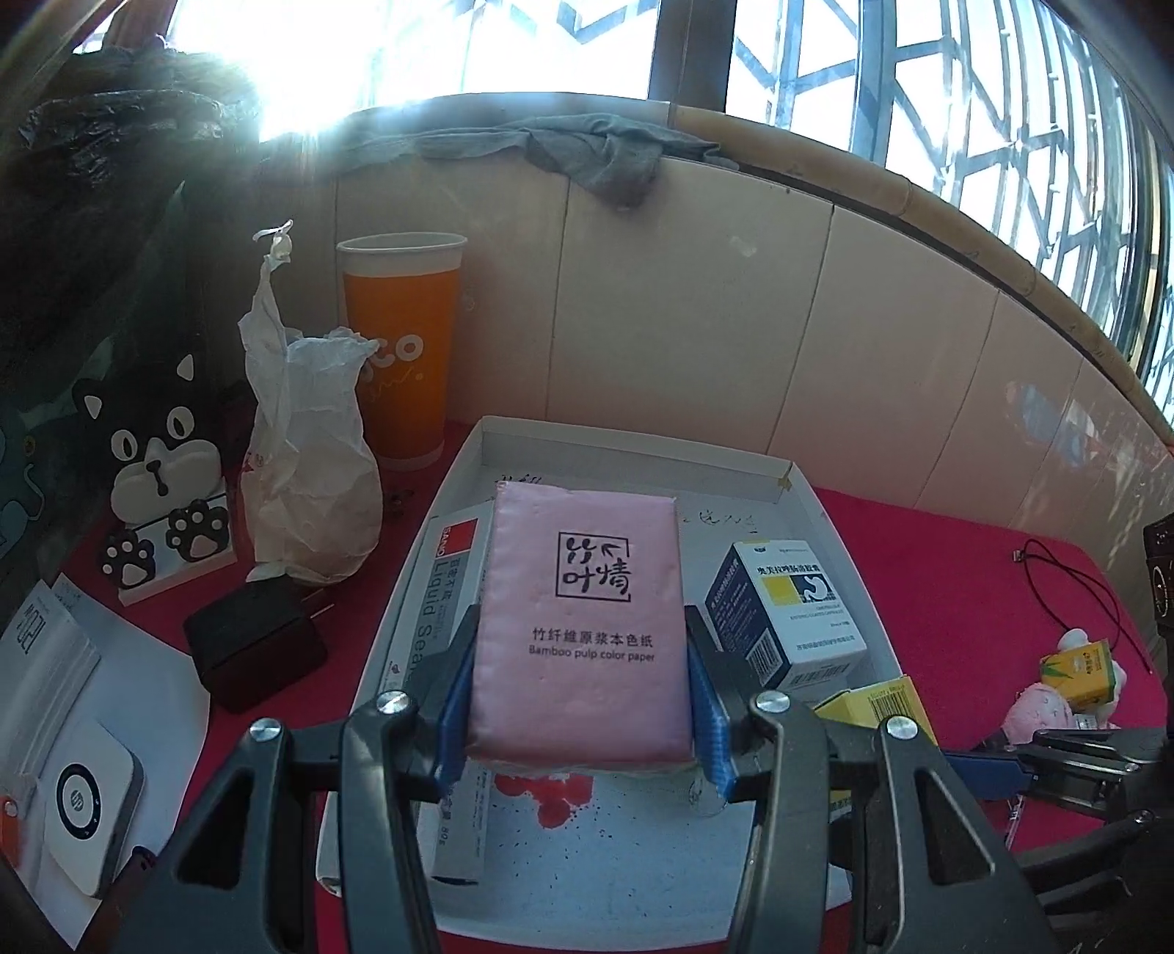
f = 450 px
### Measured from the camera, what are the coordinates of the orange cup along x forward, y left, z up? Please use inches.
(9.2, 4.2, 5.0)

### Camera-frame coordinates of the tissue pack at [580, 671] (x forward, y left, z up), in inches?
(3.6, 0.0, -1.5)

